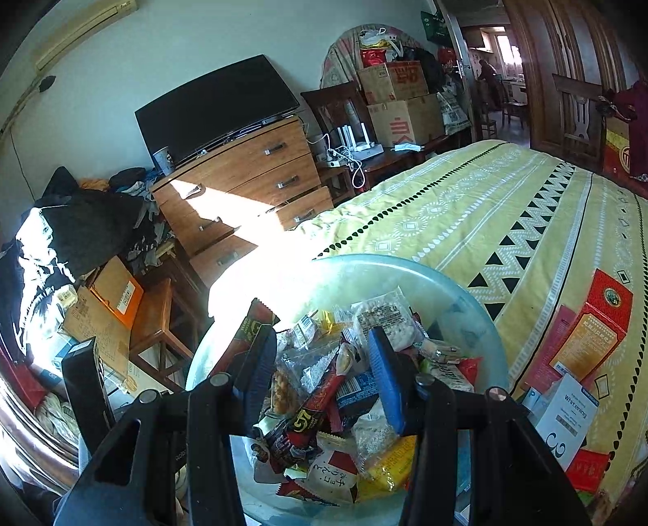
Comparing the spot at pixel [386, 461] and the spot at pixel [137, 203], the more distant object is the spot at pixel [137, 203].
Relative to the camera, the spot at pixel [182, 287] sits at a depth of 1.08 metres.
Checking the spot at pixel [219, 387] against the spot at pixel [194, 234], the farther from the camera turns out to be the spot at pixel [194, 234].
Measured from the camera, the spot at pixel [277, 64] is 1.19 metres away.
The distance between the lens and the spot at pixel [231, 160] is 1.00 metres.
